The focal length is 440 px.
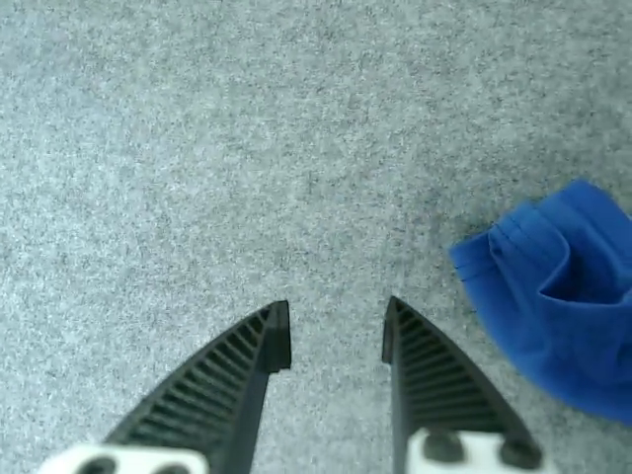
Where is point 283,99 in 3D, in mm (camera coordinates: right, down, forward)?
(-19, -89, 286)

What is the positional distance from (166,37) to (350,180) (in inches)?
6.89

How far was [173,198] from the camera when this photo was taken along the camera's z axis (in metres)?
0.295

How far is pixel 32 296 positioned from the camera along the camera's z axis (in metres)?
0.312

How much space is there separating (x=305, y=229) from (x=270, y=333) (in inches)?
5.94

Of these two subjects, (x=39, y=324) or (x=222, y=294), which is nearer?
(x=222, y=294)

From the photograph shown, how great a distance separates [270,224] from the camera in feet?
0.897

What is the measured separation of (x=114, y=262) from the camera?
299mm

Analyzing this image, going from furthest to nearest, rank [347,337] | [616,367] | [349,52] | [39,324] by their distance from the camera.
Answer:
1. [39,324]
2. [349,52]
3. [347,337]
4. [616,367]

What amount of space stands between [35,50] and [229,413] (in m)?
0.379

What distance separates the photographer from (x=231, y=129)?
292 millimetres

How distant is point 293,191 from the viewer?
0.895 ft

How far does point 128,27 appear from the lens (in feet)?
1.079

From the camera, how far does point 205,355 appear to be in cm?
10.7

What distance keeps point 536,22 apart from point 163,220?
25.4 centimetres

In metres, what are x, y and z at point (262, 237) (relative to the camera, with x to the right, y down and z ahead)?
(-0.032, 0.000, 0.274)

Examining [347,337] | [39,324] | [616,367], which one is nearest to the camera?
[616,367]

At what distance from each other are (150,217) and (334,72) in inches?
5.99

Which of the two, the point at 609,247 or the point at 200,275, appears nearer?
the point at 609,247

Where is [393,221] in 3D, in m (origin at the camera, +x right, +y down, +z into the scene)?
(0.046, -0.009, 0.254)

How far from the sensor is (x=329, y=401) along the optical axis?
0.247 meters

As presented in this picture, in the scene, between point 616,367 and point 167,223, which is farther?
point 167,223

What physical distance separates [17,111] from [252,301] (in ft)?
0.812
